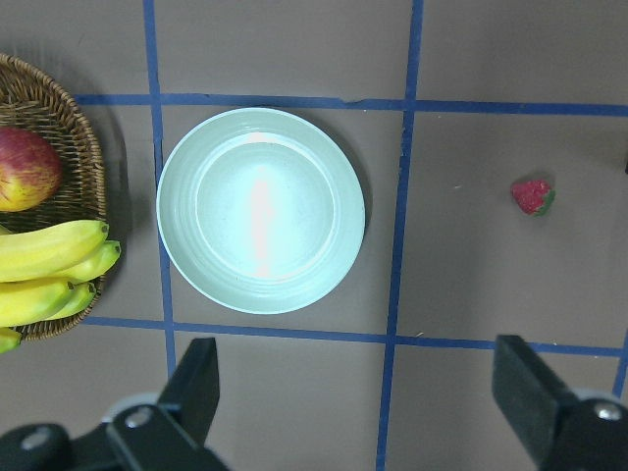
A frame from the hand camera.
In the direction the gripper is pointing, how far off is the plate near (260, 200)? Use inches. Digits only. 11.5
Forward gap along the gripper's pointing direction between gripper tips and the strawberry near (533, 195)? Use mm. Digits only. 260
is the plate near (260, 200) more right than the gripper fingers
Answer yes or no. No.
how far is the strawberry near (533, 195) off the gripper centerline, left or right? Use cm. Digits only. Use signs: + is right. 17.0
